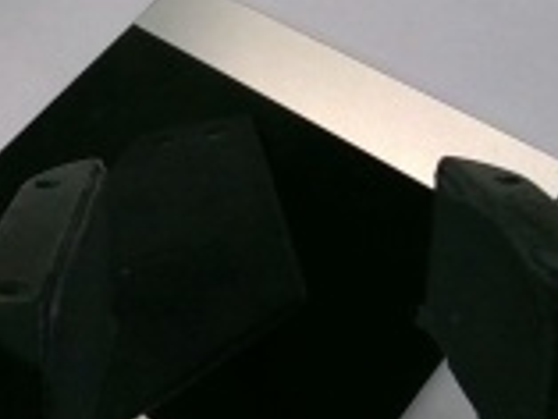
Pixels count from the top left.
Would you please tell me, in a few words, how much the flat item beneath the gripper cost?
Sorry, the photo can't show that.

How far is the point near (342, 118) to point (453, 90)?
0.037 metres

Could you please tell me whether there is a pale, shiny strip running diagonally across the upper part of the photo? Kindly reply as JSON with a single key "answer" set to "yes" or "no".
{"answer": "yes"}

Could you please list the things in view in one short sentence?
I can see dark gripper fingers, a flat black item with a pale shiny strip along one edge, and a light grey surface.

